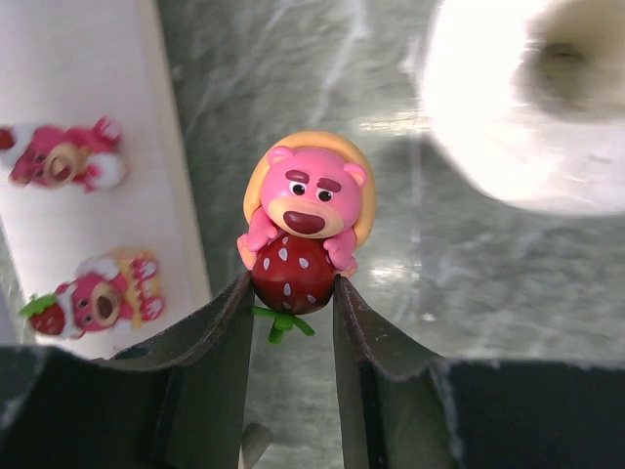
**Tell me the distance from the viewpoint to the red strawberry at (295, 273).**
About 13.0 centimeters.

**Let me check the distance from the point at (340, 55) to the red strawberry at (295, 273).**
About 16.9 centimeters.

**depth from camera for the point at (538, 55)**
About 11.5 centimeters.

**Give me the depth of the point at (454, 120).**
About 12.9 centimeters.

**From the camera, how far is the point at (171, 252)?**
About 25.3 centimeters.

